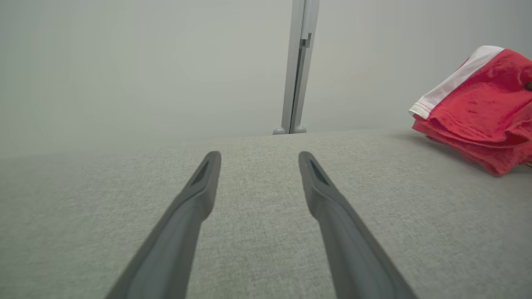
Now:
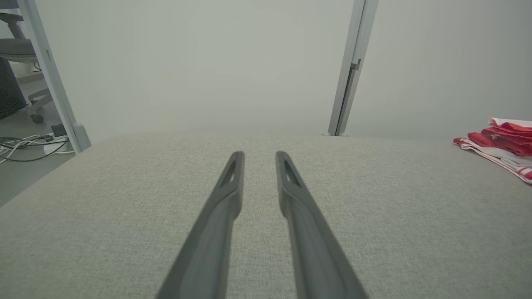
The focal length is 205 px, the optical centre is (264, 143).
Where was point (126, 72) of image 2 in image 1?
out of view
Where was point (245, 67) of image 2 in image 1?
[157, 50]
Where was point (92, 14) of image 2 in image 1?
out of view
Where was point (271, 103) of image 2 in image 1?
[203, 98]
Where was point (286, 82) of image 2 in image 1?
[220, 67]
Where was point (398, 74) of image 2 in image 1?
[354, 49]
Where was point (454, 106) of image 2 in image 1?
[413, 83]
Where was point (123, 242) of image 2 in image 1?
out of view
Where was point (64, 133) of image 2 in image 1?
out of view
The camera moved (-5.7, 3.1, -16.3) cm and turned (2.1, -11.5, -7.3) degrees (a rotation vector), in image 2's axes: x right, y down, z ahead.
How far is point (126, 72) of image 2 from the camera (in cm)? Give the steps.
Match in image 1: out of view, so can't triangulate
Depth ≈ 69.7 cm
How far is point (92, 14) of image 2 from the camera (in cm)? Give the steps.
Match in image 1: out of view, so can't triangulate
Depth ≈ 61.1 cm
